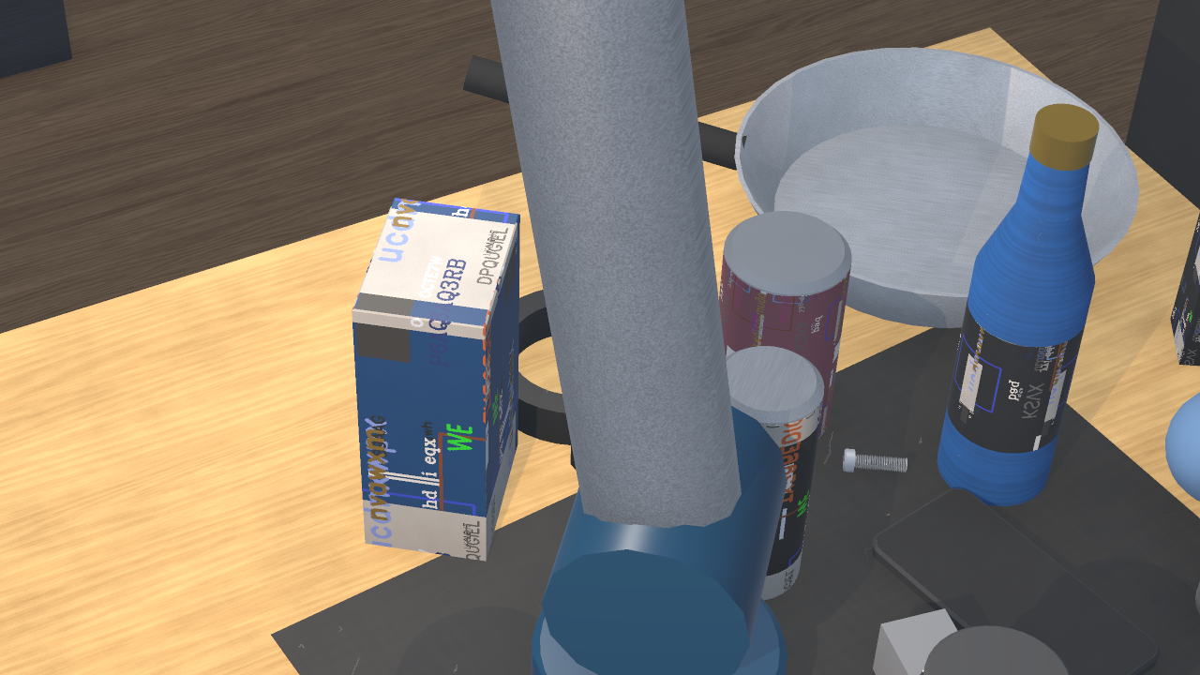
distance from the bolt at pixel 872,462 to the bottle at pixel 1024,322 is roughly 14 cm
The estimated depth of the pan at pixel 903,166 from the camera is 138 cm.
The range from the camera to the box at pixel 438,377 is 105 cm.
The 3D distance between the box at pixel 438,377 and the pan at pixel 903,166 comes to 44 cm.
